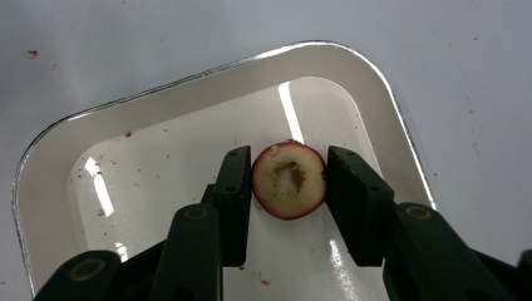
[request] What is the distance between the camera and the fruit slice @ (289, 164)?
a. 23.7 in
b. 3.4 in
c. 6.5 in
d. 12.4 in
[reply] b. 3.4 in
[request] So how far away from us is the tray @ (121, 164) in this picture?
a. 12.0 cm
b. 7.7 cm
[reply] a. 12.0 cm
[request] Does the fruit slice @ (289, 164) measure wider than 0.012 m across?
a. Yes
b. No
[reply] a. Yes
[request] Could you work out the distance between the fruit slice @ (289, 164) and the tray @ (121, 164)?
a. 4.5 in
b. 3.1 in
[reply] b. 3.1 in
